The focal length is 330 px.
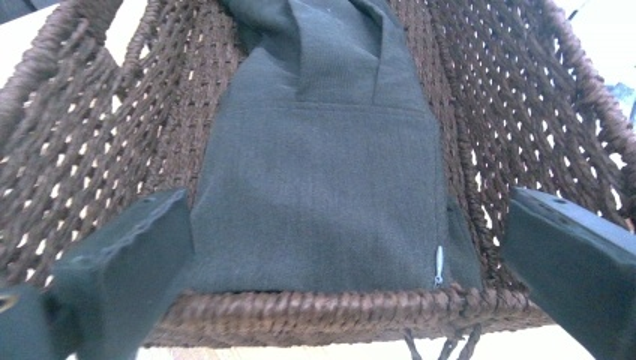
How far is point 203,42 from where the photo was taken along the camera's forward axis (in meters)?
0.332

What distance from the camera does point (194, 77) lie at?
1.015ft

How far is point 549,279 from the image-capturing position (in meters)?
0.074

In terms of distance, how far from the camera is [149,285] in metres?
0.070
